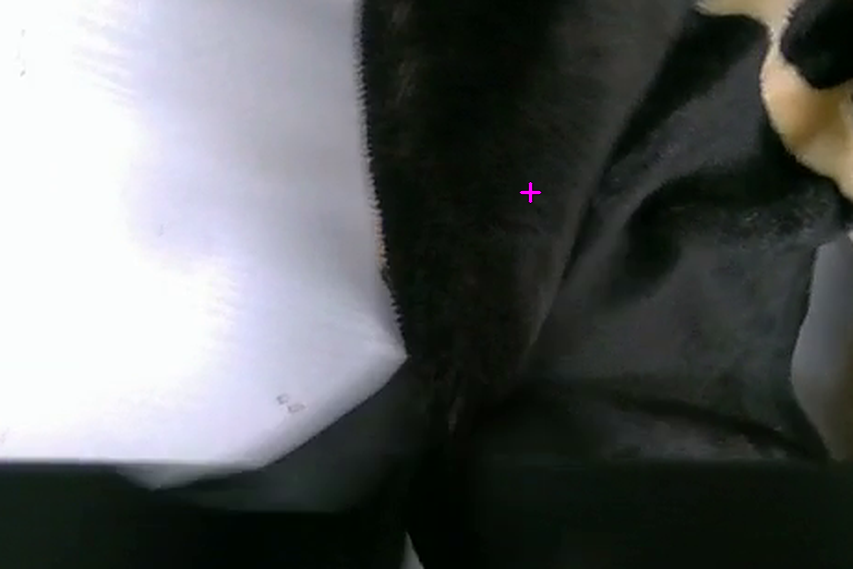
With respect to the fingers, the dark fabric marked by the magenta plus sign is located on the right.
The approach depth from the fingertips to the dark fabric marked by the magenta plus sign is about 4 centimetres.
